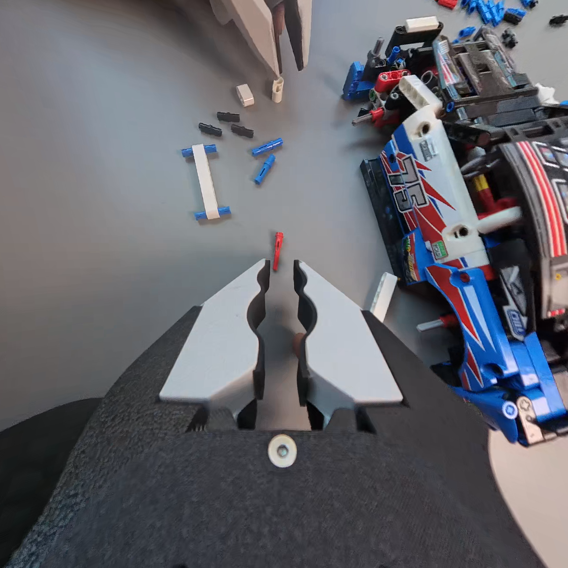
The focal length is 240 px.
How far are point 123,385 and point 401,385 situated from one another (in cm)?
7.7

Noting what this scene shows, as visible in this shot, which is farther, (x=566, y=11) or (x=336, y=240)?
(x=566, y=11)

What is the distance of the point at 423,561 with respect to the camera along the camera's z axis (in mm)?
37

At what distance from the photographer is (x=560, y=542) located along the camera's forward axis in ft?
0.490

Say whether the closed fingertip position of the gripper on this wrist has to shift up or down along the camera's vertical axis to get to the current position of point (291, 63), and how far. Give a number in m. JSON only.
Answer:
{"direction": "up", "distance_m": 0.163}

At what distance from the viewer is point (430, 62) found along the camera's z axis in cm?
16.7

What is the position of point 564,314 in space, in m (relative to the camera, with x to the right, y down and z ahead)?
(0.132, 0.014, 0.112)

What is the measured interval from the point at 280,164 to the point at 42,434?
0.696 ft

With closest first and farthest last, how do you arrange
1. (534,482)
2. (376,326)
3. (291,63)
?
(376,326)
(534,482)
(291,63)

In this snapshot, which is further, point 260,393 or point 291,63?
point 291,63

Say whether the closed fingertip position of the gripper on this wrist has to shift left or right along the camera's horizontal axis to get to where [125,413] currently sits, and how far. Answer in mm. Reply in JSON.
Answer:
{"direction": "left", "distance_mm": 40}

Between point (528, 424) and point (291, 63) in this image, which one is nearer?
point (528, 424)

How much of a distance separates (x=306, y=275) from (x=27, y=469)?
0.166 metres

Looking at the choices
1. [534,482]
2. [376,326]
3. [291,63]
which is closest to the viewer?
[376,326]

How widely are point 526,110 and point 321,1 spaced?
0.622 ft

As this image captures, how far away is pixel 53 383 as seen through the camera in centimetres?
14.1

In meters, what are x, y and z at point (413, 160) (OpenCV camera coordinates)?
(0.079, -0.075, 0.145)

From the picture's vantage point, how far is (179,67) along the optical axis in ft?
0.600

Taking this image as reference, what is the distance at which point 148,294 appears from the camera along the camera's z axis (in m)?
0.154

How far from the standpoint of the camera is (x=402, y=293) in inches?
6.63

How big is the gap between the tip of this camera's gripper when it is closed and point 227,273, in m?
0.040

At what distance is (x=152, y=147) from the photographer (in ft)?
0.561

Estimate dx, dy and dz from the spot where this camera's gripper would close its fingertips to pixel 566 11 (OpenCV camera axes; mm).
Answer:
(266, -243, 72)

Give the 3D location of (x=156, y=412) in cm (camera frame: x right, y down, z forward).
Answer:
(-3.2, 3.2, 6.0)

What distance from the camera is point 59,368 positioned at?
14.3 cm

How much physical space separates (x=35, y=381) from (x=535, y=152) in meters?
0.290

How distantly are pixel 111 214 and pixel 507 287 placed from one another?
0.235 metres
